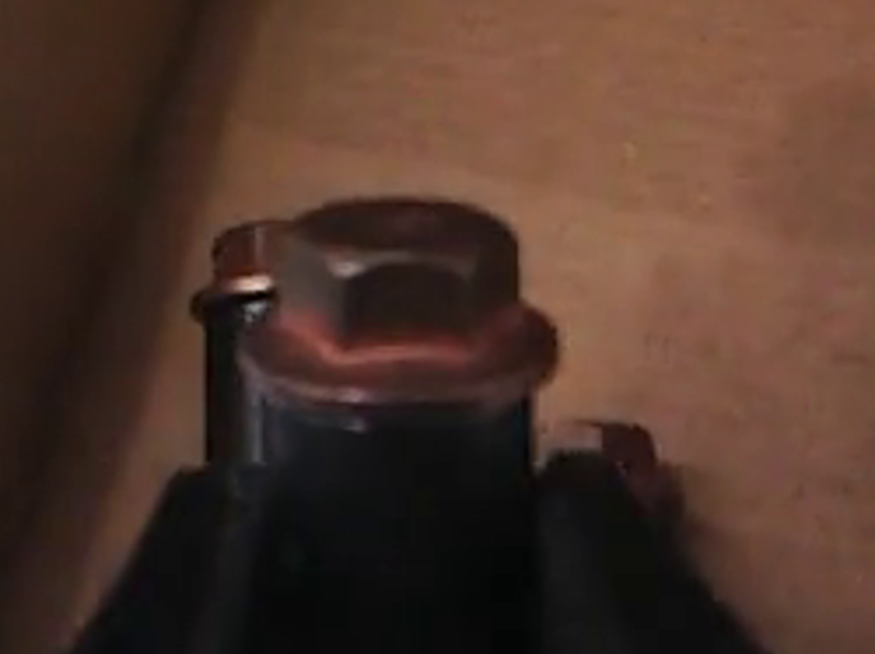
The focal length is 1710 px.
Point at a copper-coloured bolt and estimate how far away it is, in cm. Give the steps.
Pixel: (397, 313)
Endpoints: (278, 302), (523, 302)
Size in pixels = 523 − 278 = 245 px
Real size ≈ 1.5 cm
Distance from the camera = focal length × real size / size in pixels = 1710 × 1.5 / 245 = 10.5 cm
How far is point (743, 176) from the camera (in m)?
0.216
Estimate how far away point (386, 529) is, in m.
0.103
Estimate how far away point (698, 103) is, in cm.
22.1
